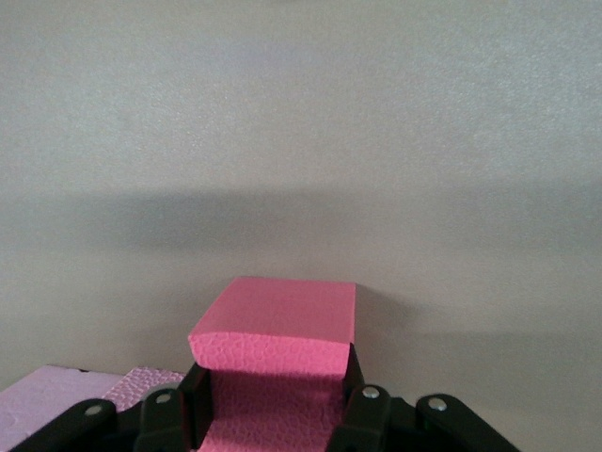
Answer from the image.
Let me know the depth of the point at <103, 58>.
0.178 m
closest to cam between the point at <539, 68> and the point at <164, 293>?
the point at <539, 68>
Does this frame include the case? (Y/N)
N
